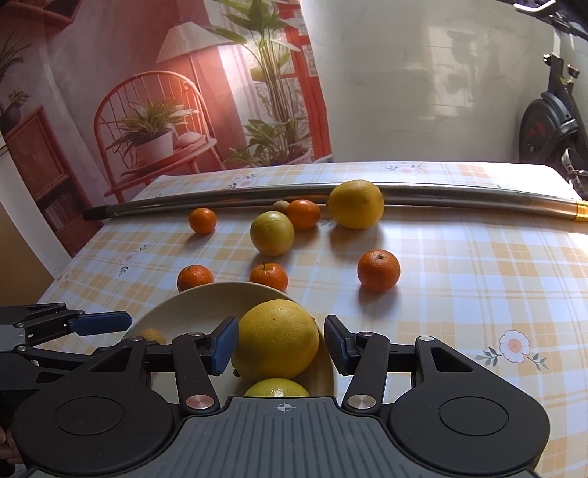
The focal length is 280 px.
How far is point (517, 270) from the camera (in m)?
0.20
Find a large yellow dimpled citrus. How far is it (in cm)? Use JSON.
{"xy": [356, 203], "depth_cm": 27.0}
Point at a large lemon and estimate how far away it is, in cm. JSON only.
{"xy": [278, 334], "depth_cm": 14.4}
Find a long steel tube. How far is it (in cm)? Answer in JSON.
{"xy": [397, 193], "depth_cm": 30.2}
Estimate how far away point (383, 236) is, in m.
0.28
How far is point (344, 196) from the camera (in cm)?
27.7
